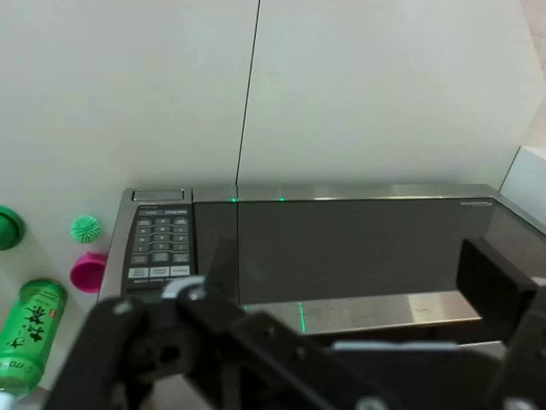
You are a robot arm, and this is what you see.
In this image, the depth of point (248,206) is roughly 536mm.
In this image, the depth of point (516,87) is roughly 619mm.
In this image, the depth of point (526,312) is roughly 99mm.
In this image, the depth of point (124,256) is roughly 433mm.
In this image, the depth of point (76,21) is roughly 471mm.
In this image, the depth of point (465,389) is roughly 84mm.
